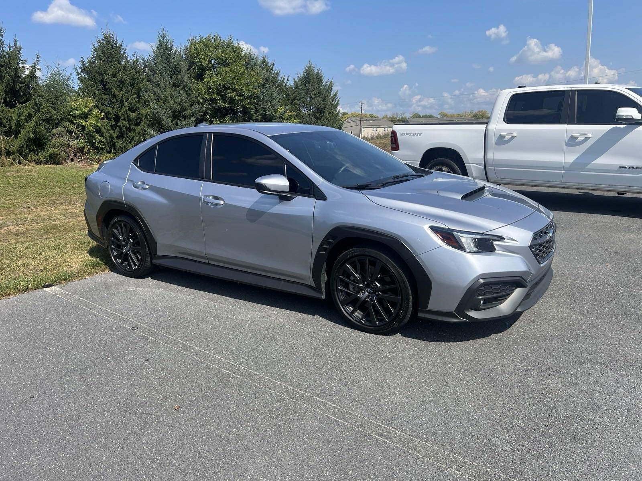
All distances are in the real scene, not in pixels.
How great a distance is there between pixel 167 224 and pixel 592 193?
8782 millimetres

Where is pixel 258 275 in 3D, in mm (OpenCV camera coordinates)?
(-572, 323, 4684)

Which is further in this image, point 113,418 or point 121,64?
point 121,64

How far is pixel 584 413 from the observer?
117 inches

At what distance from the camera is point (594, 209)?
876 centimetres

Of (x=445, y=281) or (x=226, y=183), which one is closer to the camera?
(x=445, y=281)

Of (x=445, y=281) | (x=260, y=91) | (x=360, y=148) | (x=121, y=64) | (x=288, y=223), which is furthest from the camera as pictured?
(x=260, y=91)

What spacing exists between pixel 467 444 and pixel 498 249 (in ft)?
4.85

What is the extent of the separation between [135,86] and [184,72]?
26.3 ft

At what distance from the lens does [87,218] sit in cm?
612

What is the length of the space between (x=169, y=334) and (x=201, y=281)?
1.44m

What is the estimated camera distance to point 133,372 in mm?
3672

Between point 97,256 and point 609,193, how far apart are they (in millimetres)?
9537

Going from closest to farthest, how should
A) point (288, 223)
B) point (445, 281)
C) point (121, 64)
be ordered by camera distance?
1. point (445, 281)
2. point (288, 223)
3. point (121, 64)

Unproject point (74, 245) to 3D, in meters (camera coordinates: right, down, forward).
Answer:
(-3.40, 0.07, 7.09)

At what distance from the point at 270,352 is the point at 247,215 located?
1310mm

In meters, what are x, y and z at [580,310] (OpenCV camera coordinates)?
(2.24, 0.61, 4.43)

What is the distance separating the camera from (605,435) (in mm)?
2773

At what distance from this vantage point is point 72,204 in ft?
35.6

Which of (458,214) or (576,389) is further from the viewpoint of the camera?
(458,214)

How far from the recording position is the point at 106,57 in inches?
1150

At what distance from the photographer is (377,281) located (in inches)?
158

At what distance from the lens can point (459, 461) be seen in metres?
2.63
